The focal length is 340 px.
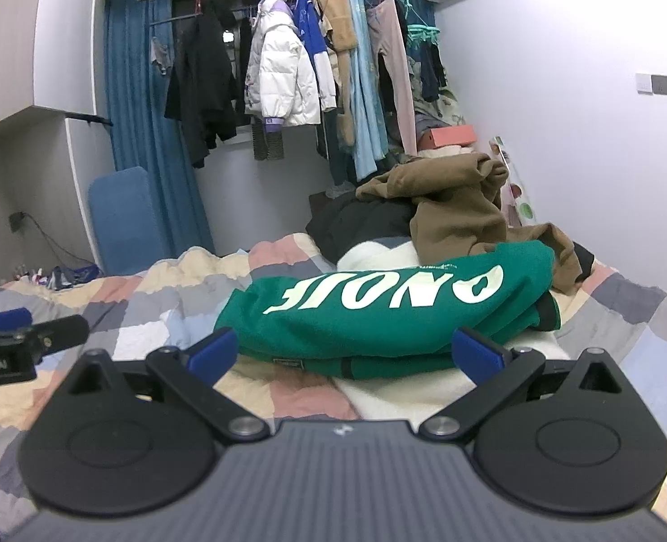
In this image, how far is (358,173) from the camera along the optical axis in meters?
1.91

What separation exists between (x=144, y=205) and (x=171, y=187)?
0.85 m

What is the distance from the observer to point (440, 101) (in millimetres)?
2115

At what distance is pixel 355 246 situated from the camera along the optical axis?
72.1 cm

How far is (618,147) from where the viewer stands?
118.1cm

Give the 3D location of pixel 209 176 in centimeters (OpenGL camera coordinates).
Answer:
(-103.2, 76.9, -253.4)

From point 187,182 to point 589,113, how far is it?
9.190ft

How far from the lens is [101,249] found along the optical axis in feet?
4.95

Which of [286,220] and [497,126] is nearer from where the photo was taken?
[497,126]

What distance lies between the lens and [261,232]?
9.370 feet

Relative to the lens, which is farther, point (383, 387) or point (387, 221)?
point (387, 221)

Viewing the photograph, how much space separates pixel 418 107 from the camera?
6.293 feet

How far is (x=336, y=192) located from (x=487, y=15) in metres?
1.81

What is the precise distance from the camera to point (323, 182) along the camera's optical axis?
2.86m

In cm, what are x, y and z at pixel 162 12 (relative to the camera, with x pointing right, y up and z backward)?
(-139.2, 202.1, -177.6)

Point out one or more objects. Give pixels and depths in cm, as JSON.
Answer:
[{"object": "crumpled brown garment", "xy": [456, 205], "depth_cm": 66.3}, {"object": "cream-white blanket", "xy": [397, 390], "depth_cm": 35.1}]

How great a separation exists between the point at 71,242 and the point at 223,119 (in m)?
1.09

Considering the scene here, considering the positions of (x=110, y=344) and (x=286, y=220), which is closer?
(x=110, y=344)
